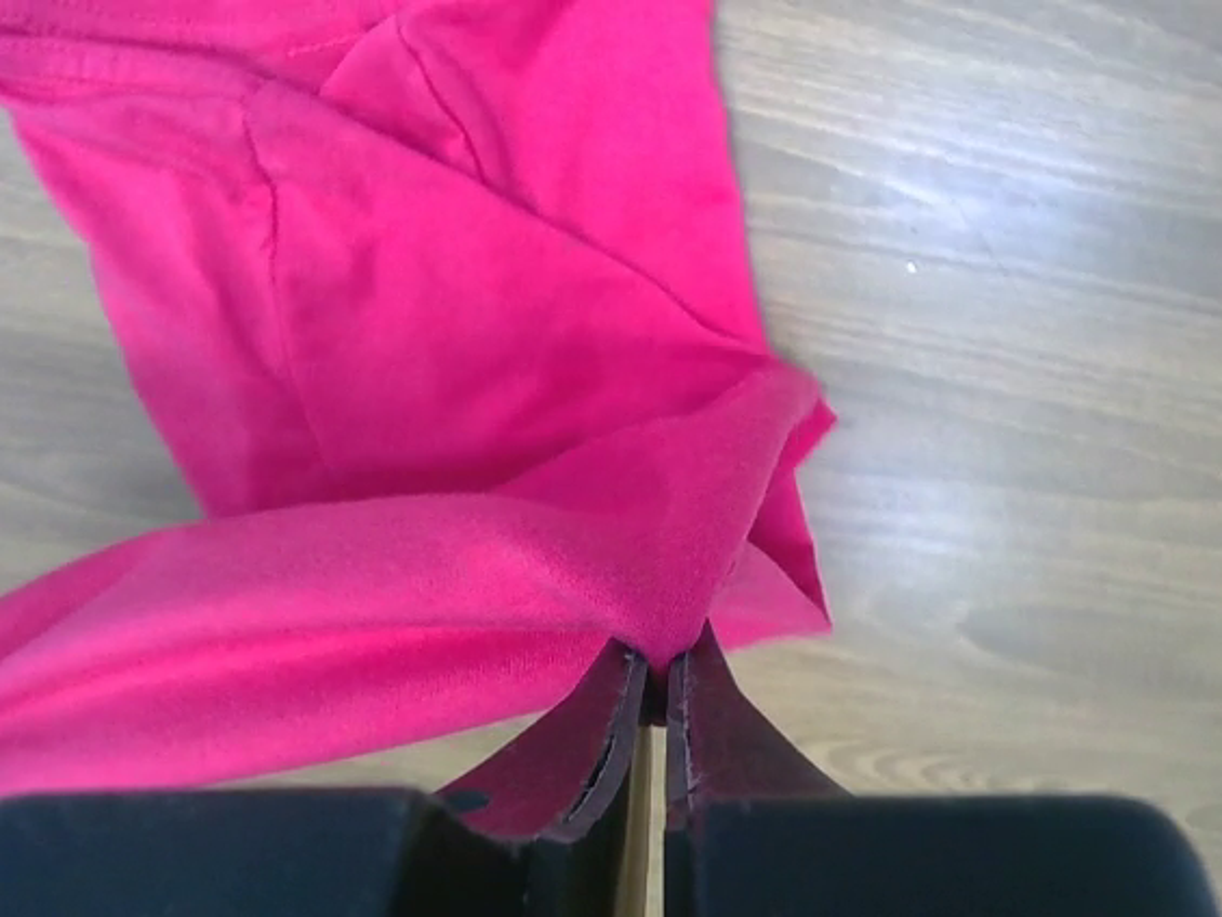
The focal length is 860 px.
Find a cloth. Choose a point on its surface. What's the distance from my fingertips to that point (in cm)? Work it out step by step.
Where the fingertips would meet: pixel (666, 636), depth ≈ 14.9 cm
Cloth: pixel (420, 260), depth ≈ 27.1 cm
Forward = object depth - fingertip depth = 27.1 - 14.9 = 12.2 cm
Right of the fingertips ≈ -8.2 cm
Down from the fingertips ≈ -10.3 cm
Total distance = √(forward² + right² + down²) = √(12.2² + (-8.2)² + (-10.3)²) = 17.9 cm
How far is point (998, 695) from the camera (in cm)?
33.6
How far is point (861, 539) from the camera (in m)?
0.312
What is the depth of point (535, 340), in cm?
28.4
